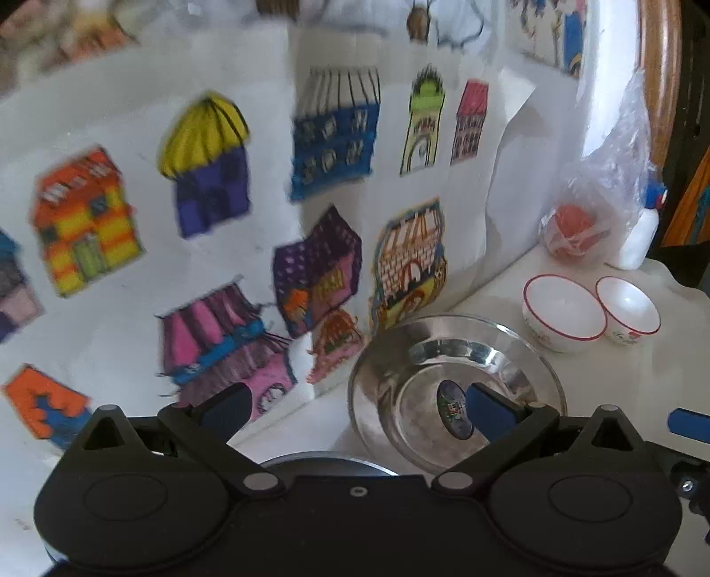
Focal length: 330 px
The offset in depth of the spot at pixel (x=368, y=425) relative to the spot at pixel (x=180, y=305) is 81 millimeters.
From the look of it, the spot at pixel (x=183, y=314) is 135 millimeters from the camera.
The distance from the camera to the spot at pixel (x=571, y=252) minus the distance to the spot at pixel (x=522, y=59) comes out to 149 millimeters.
The spot at pixel (x=459, y=174) lies at roughly 220 millimeters from the camera.
The spot at pixel (x=270, y=406) lies at roughly 213 millimeters from the camera.
The straight-line distance between the spot at pixel (x=270, y=406) and the spot at pixel (x=180, y=305) is 107 millimeters.
